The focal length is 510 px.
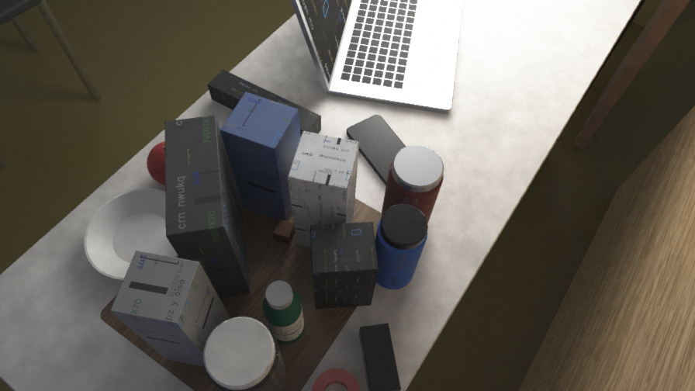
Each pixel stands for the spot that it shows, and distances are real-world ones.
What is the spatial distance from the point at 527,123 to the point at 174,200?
612mm

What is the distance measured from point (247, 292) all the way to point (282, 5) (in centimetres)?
171.8

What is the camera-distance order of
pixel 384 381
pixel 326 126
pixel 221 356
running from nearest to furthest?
1. pixel 221 356
2. pixel 384 381
3. pixel 326 126

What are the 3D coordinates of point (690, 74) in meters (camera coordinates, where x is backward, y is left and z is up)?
(-2.002, -1.346, 0.476)

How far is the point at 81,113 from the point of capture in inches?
71.61

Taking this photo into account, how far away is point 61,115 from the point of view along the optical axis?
181.3 cm

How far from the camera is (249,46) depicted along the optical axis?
6.605 feet

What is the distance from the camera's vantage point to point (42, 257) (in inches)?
28.80

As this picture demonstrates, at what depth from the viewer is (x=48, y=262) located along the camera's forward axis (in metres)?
0.728

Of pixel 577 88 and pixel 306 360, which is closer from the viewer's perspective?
pixel 306 360

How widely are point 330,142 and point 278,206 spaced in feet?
0.521

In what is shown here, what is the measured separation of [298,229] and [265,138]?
151 millimetres

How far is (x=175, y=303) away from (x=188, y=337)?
2.12 inches

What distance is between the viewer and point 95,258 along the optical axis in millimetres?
712

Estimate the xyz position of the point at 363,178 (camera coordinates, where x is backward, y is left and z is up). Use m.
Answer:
(-0.815, -0.025, 0.027)

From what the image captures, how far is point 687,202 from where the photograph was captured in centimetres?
95.3

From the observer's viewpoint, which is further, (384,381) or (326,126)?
(326,126)

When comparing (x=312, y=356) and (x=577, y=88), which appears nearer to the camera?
(x=312, y=356)

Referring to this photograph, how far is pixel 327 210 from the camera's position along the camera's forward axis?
2.103 ft

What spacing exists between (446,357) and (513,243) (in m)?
0.431

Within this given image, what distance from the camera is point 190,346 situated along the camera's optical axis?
0.566 metres

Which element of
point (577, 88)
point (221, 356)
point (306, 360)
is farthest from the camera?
point (577, 88)

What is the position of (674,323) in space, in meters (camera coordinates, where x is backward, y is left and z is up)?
(-0.709, -0.454, -0.177)
